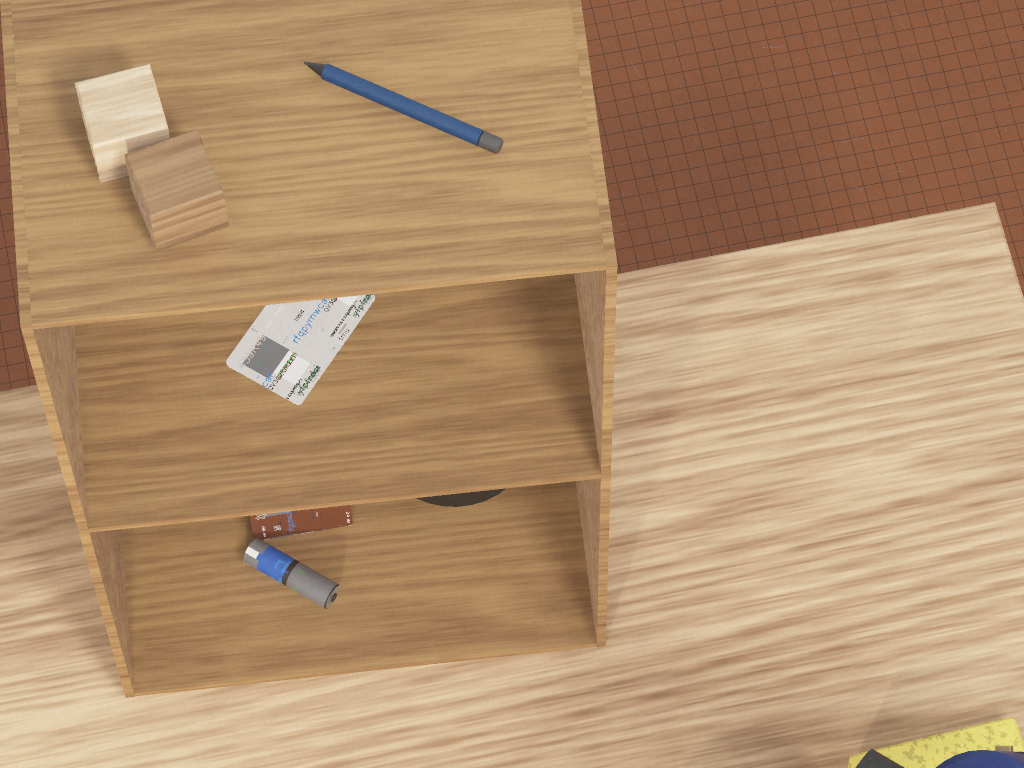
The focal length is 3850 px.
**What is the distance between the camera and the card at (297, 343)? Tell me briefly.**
I'd estimate 2.31 metres.

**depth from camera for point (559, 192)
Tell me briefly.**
Its depth is about 2.05 metres.

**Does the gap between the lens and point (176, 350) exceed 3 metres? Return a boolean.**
False

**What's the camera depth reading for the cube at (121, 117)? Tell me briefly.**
It's 2.03 metres away.

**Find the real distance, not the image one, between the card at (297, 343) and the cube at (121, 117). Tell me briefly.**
0.32 metres

